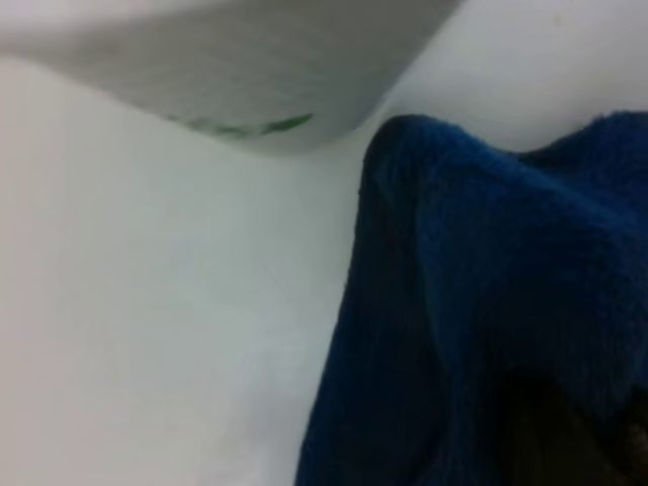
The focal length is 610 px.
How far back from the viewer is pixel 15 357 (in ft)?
0.52

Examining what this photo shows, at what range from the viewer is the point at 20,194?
0.522 ft

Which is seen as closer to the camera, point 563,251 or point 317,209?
point 563,251

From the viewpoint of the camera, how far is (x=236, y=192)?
0.523ft

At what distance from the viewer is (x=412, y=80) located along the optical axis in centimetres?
15.8

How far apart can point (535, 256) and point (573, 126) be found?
0.06 metres

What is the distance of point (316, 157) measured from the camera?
0.16 m

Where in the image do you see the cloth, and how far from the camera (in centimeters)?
(506,305), 11.6 centimeters

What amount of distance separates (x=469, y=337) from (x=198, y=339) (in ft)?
0.23

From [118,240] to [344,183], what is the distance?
6.0 centimetres

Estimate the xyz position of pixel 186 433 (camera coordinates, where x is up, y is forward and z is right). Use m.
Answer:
(-0.047, 0.156, -0.033)

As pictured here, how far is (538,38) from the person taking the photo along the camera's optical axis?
0.523 ft

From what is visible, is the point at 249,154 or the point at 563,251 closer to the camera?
the point at 563,251

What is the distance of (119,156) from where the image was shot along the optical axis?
159mm

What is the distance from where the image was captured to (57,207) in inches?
6.25

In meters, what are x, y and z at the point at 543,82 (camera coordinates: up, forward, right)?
(0.042, 0.158, 0.057)
